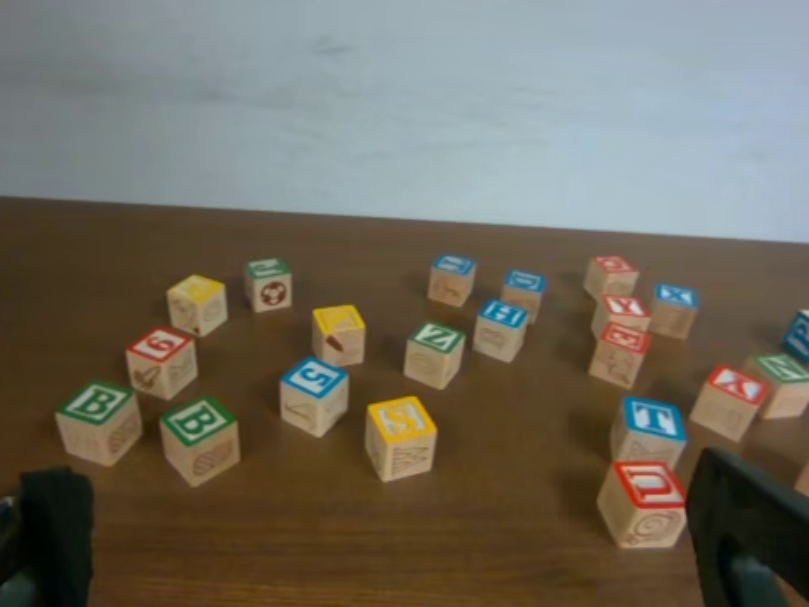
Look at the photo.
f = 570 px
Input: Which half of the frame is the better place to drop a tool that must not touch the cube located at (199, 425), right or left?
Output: Right
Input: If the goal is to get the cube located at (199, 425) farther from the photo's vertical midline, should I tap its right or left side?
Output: Right
